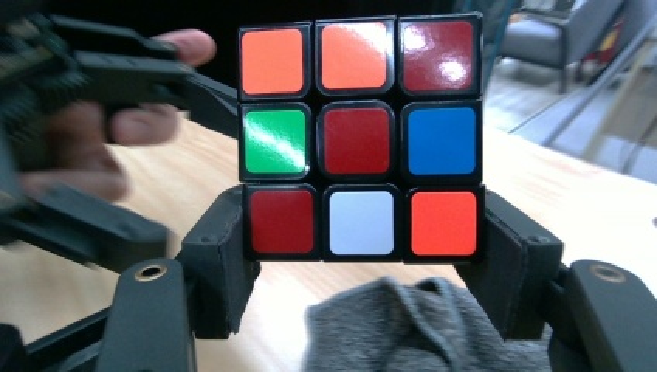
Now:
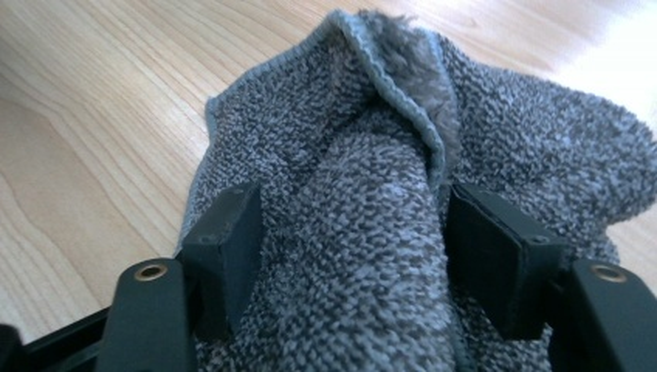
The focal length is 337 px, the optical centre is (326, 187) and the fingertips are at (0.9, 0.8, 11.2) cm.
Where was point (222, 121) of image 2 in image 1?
[320, 324]
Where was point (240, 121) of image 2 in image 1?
[334, 327]
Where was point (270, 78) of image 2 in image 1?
[353, 300]
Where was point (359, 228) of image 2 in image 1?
out of view
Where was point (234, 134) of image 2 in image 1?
[331, 335]
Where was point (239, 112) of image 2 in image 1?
[332, 320]
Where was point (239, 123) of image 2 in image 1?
[333, 328]
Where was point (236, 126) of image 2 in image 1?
[331, 330]
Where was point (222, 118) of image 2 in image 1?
[320, 321]
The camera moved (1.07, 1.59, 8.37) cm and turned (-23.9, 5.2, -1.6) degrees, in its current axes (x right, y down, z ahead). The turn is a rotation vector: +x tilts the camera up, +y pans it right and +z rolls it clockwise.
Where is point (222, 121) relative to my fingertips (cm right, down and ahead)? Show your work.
In image 1: (320, 324)
Lens distortion: small
With the camera's turn undone = (320, 324) rotated by (23.9, -5.2, 1.6) degrees = (289, 176)
Shift in x = 289 − 222 = 67 px
Pixels from centre = 289 − 326 = -37 px
Depth = (focal length × move right − pixels from centre × move ahead) ÷ shift = (337 × 1.07 − (-37) × 8.37) ÷ 67 = (360.59 − (-309.69)) ÷ 67 = 670.28 ÷ 67 = 10.0 cm
Right of the camera = (x − centre x) × depth ÷ focal length = (222 − 326) × 10.0 ÷ 337 = -3.1 cm
Down from the camera = (y − centre y) × depth ÷ focal length = (121 − 187) × 10.0 ÷ 337 = -2.0 cm
From the fingertips = (right, down, depth) − fingertips = (-3.1, -2.0, 10.0) − (0.9, 0.8, 11.2) = (-4.0, -2.8, -1.2) cm
Would closing now pinch that exact spot? no
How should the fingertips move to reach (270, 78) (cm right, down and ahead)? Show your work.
In image 1: (353, 300)
Lens distortion: small
With the camera's turn undone = (353, 300) rotated by (23.9, -5.2, 1.6) degrees = (320, 155)
Shift in y = 155 − 78 = 77 px
Pixels from centre = 155 − 187 = -32 px
Depth = (focal length × move down − pixels from centre × move ahead) ÷ shift = (337 × 1.59 − (-32) × 8.37) ÷ 77 = (535.83 − (-267.84)) ÷ 77 = 803.67 ÷ 77 = 10.4 cm
Right of the camera = (x − centre x) × depth ÷ focal length = (270 − 326) × 10.4 ÷ 337 = -1.7 cm
Down from the camera = (y − centre y) × depth ÷ focal length = (78 − 187) × 10.4 ÷ 337 = -3.4 cm
From the fingertips = (right, down, depth) − fingertips = (-1.7, -3.4, 10.4) − (0.9, 0.8, 11.2) = (-2.6, -4.2, -0.8) cm
Would closing now pinch that exact spot? no
